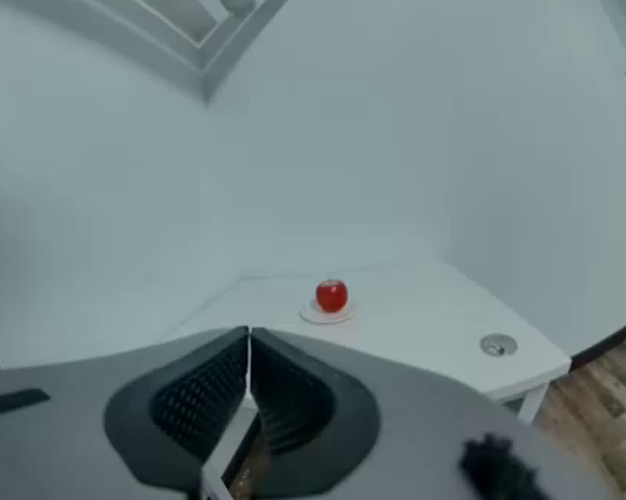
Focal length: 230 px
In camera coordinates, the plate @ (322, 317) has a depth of five hundred eighty-two millimetres.
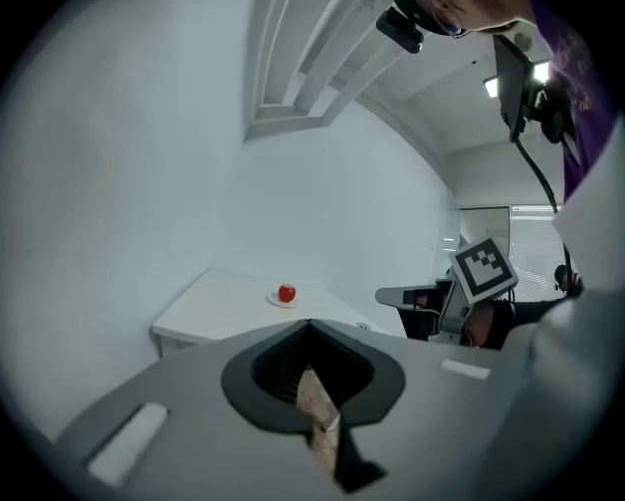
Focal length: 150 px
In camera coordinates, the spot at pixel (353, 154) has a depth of one thousand eighty-seven millimetres.
